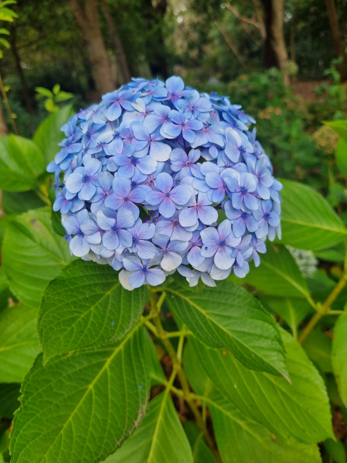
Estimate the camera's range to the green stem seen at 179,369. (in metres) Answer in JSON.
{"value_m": 0.29}

